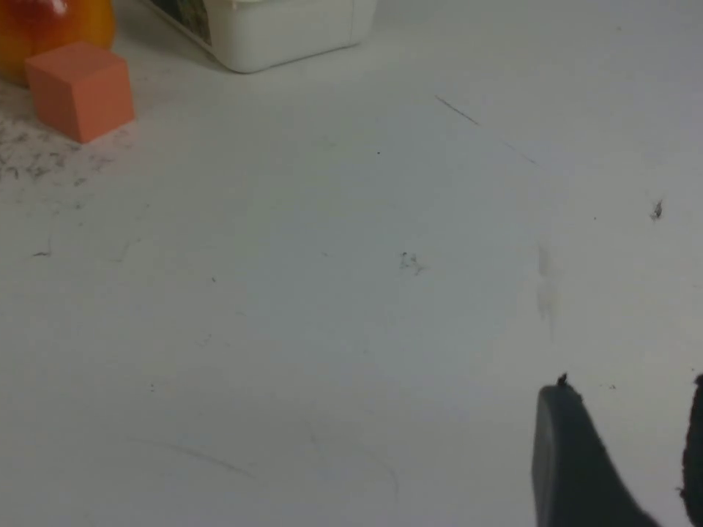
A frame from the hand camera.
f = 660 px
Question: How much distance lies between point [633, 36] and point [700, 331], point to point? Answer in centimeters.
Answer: 32.4 centimeters

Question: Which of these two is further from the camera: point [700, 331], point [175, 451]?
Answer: point [700, 331]

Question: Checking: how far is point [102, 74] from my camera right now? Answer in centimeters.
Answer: 34.8 centimeters

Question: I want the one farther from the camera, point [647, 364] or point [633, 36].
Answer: point [633, 36]

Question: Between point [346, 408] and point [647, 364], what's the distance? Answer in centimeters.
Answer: 13.3 centimeters

